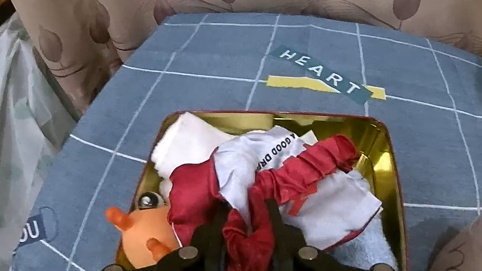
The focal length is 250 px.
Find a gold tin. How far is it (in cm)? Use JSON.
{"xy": [390, 167], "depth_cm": 14.7}
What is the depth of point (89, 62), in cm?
48.3
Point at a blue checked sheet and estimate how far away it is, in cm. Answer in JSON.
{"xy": [209, 63], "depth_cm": 30.5}
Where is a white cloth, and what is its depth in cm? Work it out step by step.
Position in the image: (185, 139)
Endpoints: (156, 170), (209, 123)
Size in pixels = sqrt((209 - 156)**2 + (170 - 123)**2) = 71 px
Real size ~ 5.3 cm
Distance from the camera = focal length * real size / size in pixels = 250 * 5.3 / 71 = 18.7 cm
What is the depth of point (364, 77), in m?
0.261
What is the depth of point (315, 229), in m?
0.103
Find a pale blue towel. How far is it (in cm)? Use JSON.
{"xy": [366, 249], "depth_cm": 11.9}
